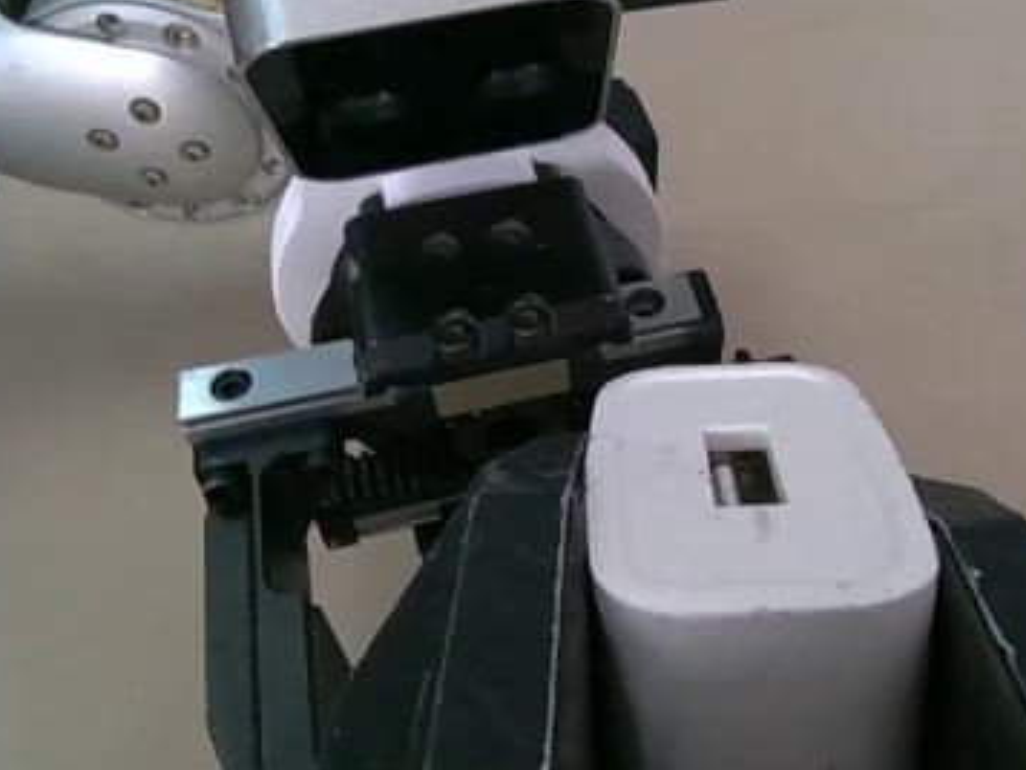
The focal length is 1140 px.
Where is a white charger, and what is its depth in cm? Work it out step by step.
Position in the image: (763, 567)
Edge pixels: (616, 703), (917, 699)
Span in the image = √((917 − 616)² + (703 − 699)²) = 301 px
Real span ≈ 1.9 cm
Depth = focal length × real span ÷ span in the image = 1140 × 1.9 ÷ 301 = 7.2 cm
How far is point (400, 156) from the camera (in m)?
0.15
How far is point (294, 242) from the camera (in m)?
0.17
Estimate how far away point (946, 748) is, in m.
0.07
